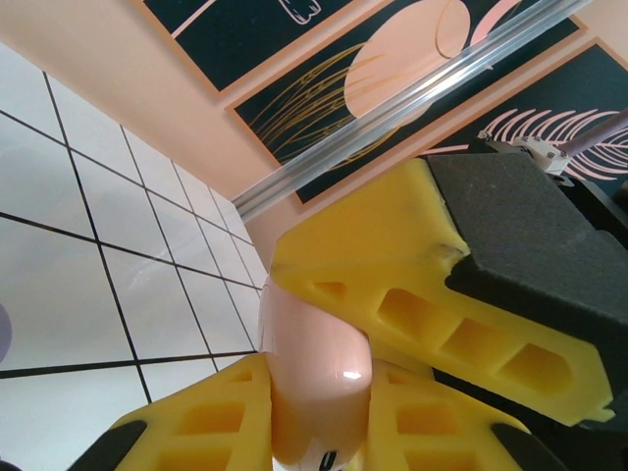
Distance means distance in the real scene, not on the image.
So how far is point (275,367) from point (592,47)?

89.0 cm

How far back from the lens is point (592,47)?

69.8 cm

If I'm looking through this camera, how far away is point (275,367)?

7.5 cm

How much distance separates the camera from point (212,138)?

61.0 cm

